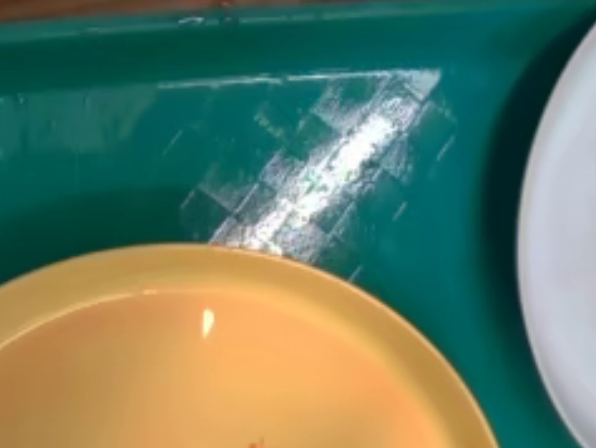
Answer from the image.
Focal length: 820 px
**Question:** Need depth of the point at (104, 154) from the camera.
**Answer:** about 0.234 meters

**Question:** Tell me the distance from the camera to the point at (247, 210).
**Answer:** about 0.240 meters

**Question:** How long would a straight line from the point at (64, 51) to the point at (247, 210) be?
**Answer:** about 0.062 meters

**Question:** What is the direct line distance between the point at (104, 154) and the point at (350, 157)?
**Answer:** about 0.068 meters

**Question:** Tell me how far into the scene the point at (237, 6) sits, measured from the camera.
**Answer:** about 0.244 meters

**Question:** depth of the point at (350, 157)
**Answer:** about 0.244 meters

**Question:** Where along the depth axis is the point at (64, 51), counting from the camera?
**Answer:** about 0.224 meters

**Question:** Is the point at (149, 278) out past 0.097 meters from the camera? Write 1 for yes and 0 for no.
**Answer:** 1

